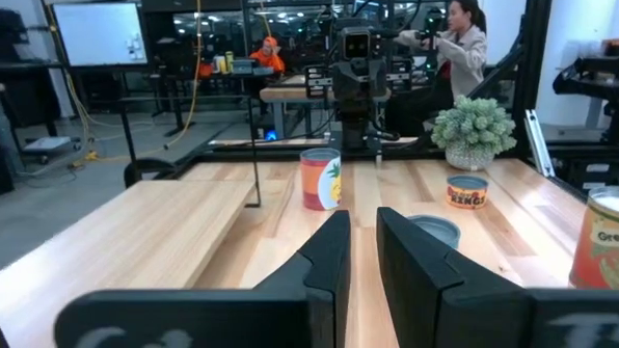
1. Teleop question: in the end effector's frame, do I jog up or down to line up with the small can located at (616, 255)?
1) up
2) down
2
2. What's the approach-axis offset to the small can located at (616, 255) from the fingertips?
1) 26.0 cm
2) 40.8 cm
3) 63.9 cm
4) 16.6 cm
4
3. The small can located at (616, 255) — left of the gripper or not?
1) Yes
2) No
2
